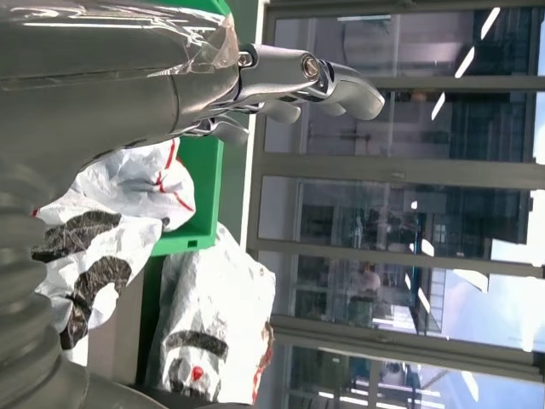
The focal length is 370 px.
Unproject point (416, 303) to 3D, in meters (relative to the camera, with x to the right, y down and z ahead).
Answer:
(0.865, 0.594, 2.144)

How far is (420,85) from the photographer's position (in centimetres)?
218.0

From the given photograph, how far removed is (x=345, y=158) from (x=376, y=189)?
0.281m

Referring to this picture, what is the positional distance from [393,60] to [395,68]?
52 mm

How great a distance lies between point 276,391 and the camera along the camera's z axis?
2.383 metres

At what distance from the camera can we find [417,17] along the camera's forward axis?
221.7 centimetres

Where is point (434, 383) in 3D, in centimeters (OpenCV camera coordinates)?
(95.1, 105.1, 208.0)

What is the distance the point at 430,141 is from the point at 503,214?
1.924 ft

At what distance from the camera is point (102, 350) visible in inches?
15.14

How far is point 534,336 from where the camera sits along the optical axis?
1934mm

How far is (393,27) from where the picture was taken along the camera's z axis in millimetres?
2271

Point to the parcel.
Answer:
(110, 227)

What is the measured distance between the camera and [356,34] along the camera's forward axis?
2.351 m

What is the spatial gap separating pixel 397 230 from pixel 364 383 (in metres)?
0.958

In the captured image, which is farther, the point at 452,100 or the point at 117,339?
the point at 452,100

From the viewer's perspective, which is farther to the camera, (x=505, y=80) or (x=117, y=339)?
(x=505, y=80)

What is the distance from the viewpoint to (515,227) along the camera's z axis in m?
1.989
